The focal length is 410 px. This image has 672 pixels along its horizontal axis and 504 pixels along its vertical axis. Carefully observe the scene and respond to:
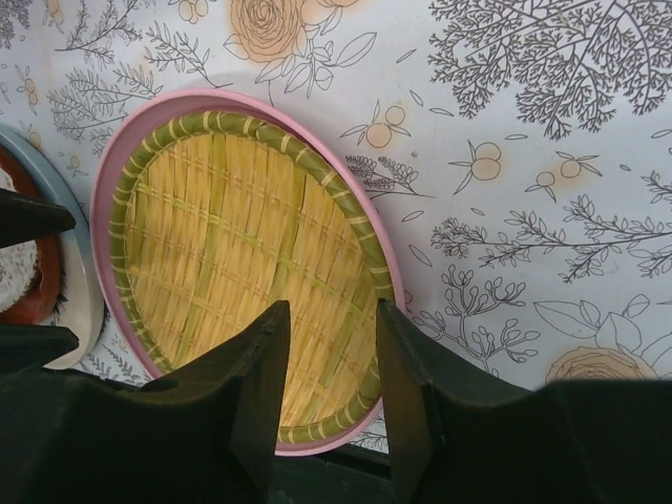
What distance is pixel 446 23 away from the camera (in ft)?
0.511

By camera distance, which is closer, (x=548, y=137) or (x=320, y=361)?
(x=548, y=137)

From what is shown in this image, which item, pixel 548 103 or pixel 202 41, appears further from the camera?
pixel 202 41

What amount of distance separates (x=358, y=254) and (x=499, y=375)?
0.287 feet

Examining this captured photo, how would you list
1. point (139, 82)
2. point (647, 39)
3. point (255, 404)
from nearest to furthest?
point (255, 404)
point (647, 39)
point (139, 82)

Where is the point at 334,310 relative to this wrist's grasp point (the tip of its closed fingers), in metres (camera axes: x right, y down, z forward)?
(0.000, 0.006, 0.048)

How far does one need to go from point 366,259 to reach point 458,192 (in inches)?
1.88

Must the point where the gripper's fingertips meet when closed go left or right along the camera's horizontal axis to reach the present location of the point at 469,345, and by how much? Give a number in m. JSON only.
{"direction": "right", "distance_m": 0.064}

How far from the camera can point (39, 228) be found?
0.224 metres

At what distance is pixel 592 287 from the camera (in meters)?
0.161

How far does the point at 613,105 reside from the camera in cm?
14.1

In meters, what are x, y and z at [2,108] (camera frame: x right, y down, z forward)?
(-0.243, -0.108, 0.297)

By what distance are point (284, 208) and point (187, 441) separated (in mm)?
148

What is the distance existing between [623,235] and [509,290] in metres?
0.046

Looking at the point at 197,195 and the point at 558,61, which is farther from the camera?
the point at 197,195

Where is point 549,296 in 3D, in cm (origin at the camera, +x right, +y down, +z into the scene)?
(8.8, 1.7, 17.0)

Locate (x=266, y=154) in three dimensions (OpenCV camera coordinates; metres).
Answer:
(-0.031, -0.045, 0.182)

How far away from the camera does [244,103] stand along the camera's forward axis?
6.78 inches

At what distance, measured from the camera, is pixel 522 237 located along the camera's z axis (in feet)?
0.549

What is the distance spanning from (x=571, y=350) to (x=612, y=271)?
0.038 m

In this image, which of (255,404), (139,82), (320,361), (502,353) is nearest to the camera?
(255,404)

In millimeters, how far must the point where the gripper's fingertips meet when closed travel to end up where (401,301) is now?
36

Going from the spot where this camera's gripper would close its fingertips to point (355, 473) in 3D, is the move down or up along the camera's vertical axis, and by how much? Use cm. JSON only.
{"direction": "down", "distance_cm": 11.4}

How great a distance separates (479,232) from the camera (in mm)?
174

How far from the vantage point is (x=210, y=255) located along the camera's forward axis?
0.228 metres

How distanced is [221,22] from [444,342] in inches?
7.42

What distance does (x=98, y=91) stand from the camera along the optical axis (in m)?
0.249
